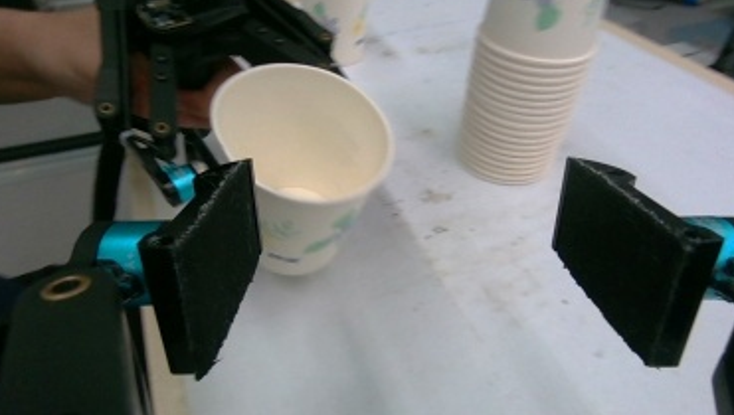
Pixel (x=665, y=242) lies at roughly 3 inches from the camera.
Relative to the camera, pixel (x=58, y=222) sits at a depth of 43 inches.
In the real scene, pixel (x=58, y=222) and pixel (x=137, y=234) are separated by 49 inches, point to point.
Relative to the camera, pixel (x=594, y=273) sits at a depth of 4 inches.
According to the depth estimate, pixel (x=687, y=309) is 3 inches from the camera.
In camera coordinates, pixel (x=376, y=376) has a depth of 8 inches.
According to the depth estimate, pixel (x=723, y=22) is 85 inches from the camera.
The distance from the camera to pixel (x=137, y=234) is 3 inches.
